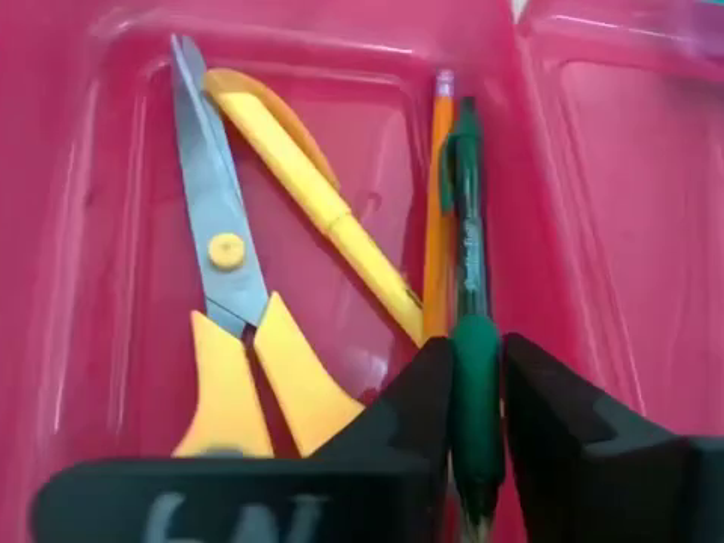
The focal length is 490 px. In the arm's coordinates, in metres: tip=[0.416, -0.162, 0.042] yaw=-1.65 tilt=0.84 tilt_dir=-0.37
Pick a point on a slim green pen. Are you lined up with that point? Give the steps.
Slim green pen: at (466, 227)
Where the gripper would land if lowered straight down: (458, 356)
Error right in the image ≈ 0.002 m
Error up in the image ≈ 0.032 m
Image right, in the arm's axes = (cos(yaw), sin(yaw)) = (cos(-1.65), sin(-1.65)) = (-0.079, -0.997)
Image up, in the arm's axes = (-sin(yaw), cos(yaw)) = (0.997, -0.079)
Move = error right × image right + error up × image up = 0.002 × (-0.079, -0.997) + 0.032 × (0.997, -0.079) = (0.032, -0.005) m
Target = tip + move = (0.416, -0.162) + (0.032, -0.005) = (0.448, -0.167) m
Length of the move = √(0.032² + (-0.005)²) = 0.032 m
Lined up (within 0.02 m)? 0.032 ≥ 0.02, so no
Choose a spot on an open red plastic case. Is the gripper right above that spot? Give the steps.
Open red plastic case: at (65, 227)
Where the gripper would land if lowered straight down: (458, 356)
Error right in the image ≈ -0.097 m
Error up in the image ≈ 0.037 m
Image right, in the arm's axes = (cos(yaw), sin(yaw)) = (cos(-1.65), sin(-1.65)) = (-0.079, -0.997)
Image up, in the arm's axes = (-sin(yaw), cos(yaw)) = (0.997, -0.079)
Move = error right × image right + error up × image up = -0.097 × (-0.079, -0.997) + 0.037 × (0.997, -0.079) = (0.045, 0.094) m
Target = tip + move = (0.416, -0.162) + (0.045, 0.094) = (0.461, -0.068) m
Length of the move = √(0.045² + 0.094²) = 0.104 m
Lined up (within 0.02 m)? 0.104 ≥ 0.02, so no
